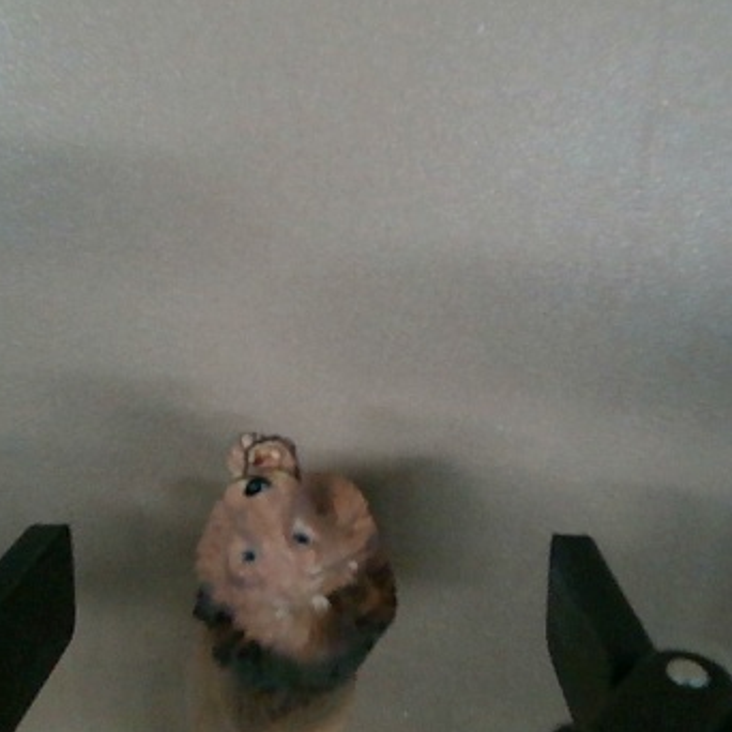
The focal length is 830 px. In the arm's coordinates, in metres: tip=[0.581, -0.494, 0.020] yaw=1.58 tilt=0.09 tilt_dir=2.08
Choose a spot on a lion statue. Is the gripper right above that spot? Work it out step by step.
Lion statue: at (290, 572)
Going straight down, the gripper lands at: (312, 583)
Gap right in the picture ~ -0.004 m
Gap up in the picture ~ 0.022 m
Picture right, in the arm's axes = (cos(yaw), sin(yaw)) = (cos(1.58), sin(1.58)) = (-0.009, 1.000)
Picture up, in the arm's axes = (-sin(yaw), cos(yaw)) = (-1.000, -0.009)
Move = gap right * picture right + gap up * picture up = -0.004 * (-0.009, 1.000) + 0.022 * (-1.000, -0.009) = (-0.022, -0.004) m
Goal = tip + move = (0.581, -0.494) + (-0.022, -0.004) = (0.559, -0.498) m
Length of the move = sqrt((-0.022)**2 + (-0.004)**2) = 0.022 m
Lined up (within 0.02 m)? 0.022 >= 0.02, so no
